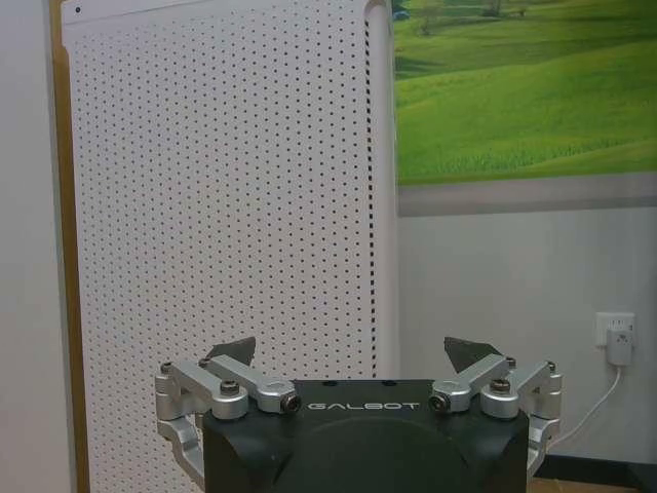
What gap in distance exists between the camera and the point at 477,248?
1.040 metres

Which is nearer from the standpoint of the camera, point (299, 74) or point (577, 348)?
point (299, 74)

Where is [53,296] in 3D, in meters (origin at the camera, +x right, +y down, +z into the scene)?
(-0.520, 0.080, 0.758)

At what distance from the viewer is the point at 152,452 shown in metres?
0.681

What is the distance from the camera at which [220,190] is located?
0.627 metres

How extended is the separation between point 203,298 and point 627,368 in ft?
3.298

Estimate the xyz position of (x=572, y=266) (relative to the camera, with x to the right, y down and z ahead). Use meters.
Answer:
(0.602, 0.031, 0.989)

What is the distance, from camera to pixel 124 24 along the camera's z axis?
650mm

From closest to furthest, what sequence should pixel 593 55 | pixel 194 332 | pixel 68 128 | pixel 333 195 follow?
pixel 333 195
pixel 194 332
pixel 68 128
pixel 593 55

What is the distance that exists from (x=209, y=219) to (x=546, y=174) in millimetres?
820

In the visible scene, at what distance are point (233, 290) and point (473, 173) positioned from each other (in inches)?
27.81

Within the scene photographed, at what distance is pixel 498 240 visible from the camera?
1.027 meters

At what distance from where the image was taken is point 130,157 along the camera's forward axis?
2.165 ft

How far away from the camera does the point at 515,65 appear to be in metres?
0.990

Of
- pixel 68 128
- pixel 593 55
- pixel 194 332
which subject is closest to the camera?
pixel 194 332

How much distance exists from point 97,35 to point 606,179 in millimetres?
1108

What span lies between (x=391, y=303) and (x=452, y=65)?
28.63 inches

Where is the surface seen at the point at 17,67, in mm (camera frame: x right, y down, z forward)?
(-583, -351, 750)

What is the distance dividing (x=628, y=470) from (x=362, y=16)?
1.137 metres

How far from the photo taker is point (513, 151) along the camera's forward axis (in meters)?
1.004

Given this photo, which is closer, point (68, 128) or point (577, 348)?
point (68, 128)

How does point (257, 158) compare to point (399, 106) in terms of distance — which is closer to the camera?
point (257, 158)

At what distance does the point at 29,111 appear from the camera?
0.749 meters
